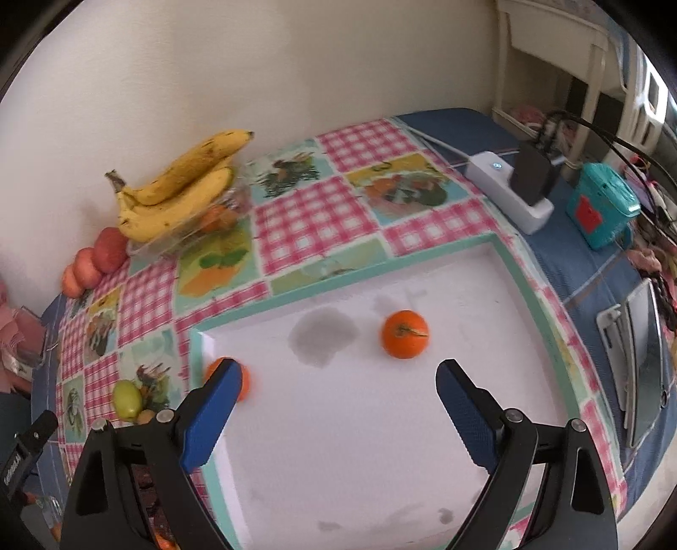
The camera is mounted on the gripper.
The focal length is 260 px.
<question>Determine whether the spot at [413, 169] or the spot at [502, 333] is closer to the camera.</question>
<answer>The spot at [502, 333].</answer>
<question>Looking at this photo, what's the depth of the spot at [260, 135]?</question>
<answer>351 millimeters.</answer>
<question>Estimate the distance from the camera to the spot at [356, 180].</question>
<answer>307 millimeters.</answer>
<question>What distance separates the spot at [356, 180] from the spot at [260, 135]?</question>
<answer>189 millimeters.</answer>
